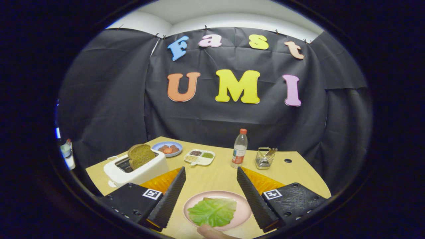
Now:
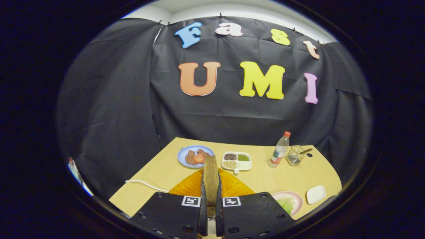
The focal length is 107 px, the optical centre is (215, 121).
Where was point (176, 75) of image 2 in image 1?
[165, 84]
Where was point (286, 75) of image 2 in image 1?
[262, 79]
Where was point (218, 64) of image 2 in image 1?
[198, 74]
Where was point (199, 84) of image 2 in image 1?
[182, 92]
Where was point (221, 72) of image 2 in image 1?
[201, 81]
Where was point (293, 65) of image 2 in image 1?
[271, 68]
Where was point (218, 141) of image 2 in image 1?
[196, 142]
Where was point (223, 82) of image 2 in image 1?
[202, 89]
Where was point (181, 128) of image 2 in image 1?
[166, 130]
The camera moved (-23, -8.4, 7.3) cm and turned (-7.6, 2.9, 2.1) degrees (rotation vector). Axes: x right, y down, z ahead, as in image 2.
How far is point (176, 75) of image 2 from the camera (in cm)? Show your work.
In image 1: (165, 84)
Lens distortion: too large to triangulate
Depth ~ 72.5 cm
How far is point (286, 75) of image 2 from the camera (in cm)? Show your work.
In image 1: (262, 79)
Lens distortion: too large to triangulate
Depth ~ 63.2 cm
